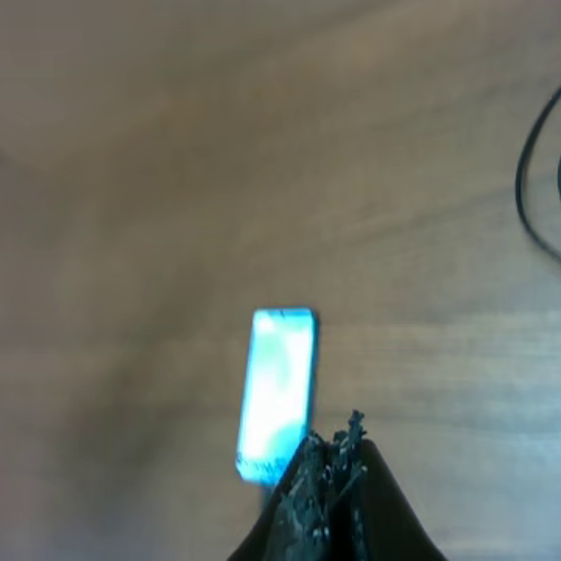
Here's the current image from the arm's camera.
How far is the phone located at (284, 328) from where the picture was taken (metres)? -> 0.495 metres
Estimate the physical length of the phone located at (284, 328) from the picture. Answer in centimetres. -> 16.5 centimetres
